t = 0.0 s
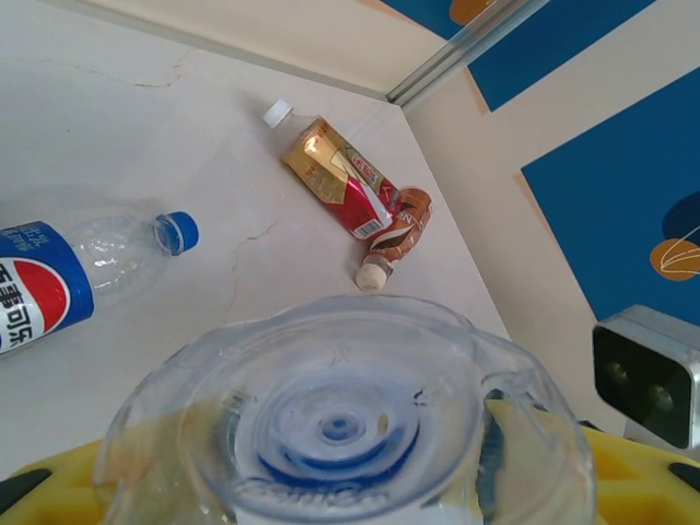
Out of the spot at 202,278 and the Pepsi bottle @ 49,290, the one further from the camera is the spot at 202,278.
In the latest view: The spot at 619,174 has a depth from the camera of 64.0 cm.
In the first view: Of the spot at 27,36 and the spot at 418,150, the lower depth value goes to the spot at 27,36.
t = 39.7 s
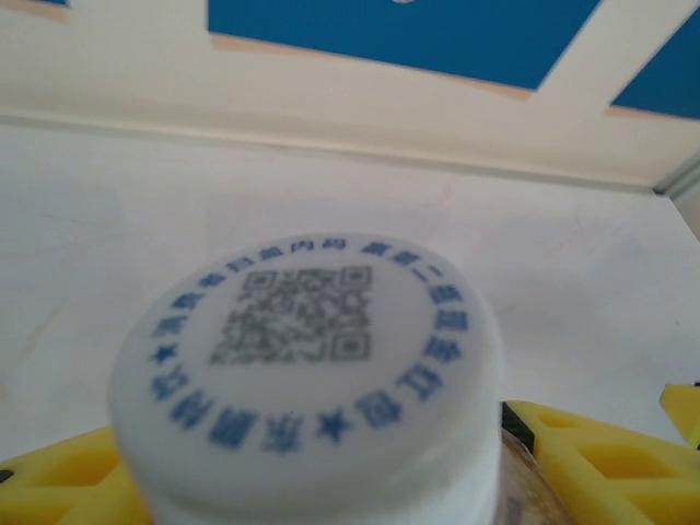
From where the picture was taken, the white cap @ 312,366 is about 5.8 cm away.
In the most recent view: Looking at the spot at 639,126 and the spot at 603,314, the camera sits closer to the spot at 603,314.
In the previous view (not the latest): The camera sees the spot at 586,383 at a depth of 70.1 cm.
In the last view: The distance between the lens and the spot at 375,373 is 5.7 cm.
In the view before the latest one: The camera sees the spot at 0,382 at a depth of 23.6 cm.
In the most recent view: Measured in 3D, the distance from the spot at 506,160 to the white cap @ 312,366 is 68.5 cm.
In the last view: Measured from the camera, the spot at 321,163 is 56.4 cm away.
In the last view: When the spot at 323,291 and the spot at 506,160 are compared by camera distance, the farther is the spot at 506,160.
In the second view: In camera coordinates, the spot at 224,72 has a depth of 48.2 cm.
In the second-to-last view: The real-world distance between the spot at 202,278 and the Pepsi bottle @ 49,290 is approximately 13.5 cm.
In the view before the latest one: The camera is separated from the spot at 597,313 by 67.9 cm.
